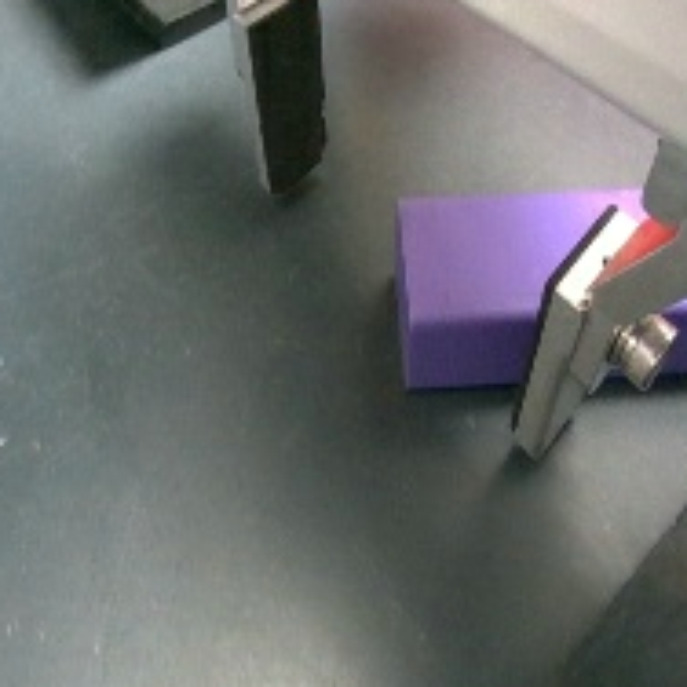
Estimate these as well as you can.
Is the separation between point column 670, row 115 and the camera under 4 centimetres? Nope.
Determine the distance from point column 74, row 517 to point column 191, row 619. (Unit: centimeters) Roughly is fine. Leave out the unit. 3
What distance separates point column 42, row 224 from the camera (centimeters)? Roughly is fine. Leave out the unit. 18
camera-to-point column 400, row 367 minus camera-to-point column 56, row 677 (centimeters)? Roughly is fine. Leave out the unit. 3
camera to point column 557, row 34 distance pls
(Unit: centimeters) Roughly is fine. Leave out the unit. 7
Q: distance between point column 557, row 34 and point column 42, row 224 (centimeters)? Roughly is fine. Leave out the unit. 16
